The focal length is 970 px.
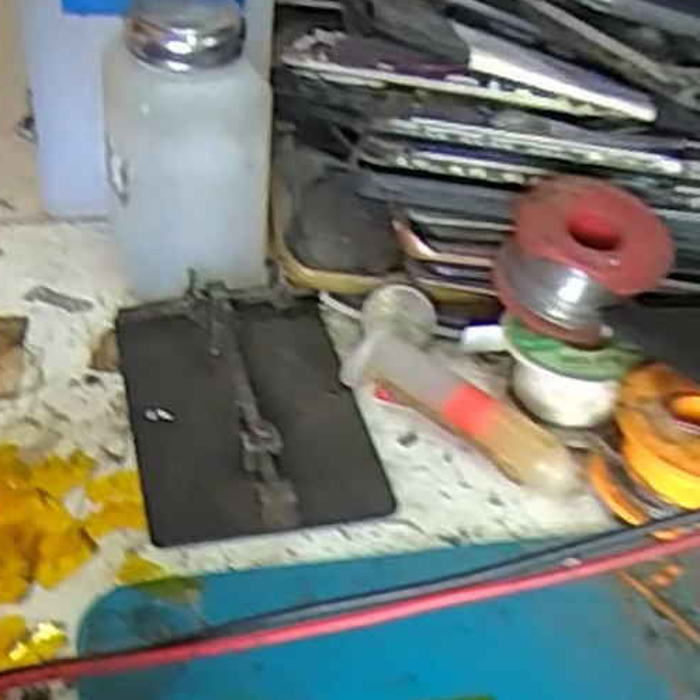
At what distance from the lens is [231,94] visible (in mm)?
344

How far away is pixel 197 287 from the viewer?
1.232ft

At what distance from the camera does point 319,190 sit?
0.427m

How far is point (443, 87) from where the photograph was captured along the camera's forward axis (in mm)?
417

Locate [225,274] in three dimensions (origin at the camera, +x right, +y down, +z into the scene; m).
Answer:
(-0.049, -0.027, 0.378)

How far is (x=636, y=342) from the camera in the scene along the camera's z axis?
13.55 inches

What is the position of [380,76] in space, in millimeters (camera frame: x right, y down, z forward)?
(11, -110, 429)

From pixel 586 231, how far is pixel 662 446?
0.269 feet

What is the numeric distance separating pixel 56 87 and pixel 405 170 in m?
0.153

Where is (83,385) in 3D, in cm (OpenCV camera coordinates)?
(-9.6, 1.3, 34.3)

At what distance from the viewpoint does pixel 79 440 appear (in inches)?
12.58

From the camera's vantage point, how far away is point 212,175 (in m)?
0.353

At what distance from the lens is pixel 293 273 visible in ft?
1.256

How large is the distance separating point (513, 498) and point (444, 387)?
0.142ft

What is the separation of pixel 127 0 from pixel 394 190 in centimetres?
12.0

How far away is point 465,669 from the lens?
0.263m

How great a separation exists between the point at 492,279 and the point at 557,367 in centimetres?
4.7

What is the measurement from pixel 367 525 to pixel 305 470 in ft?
0.090
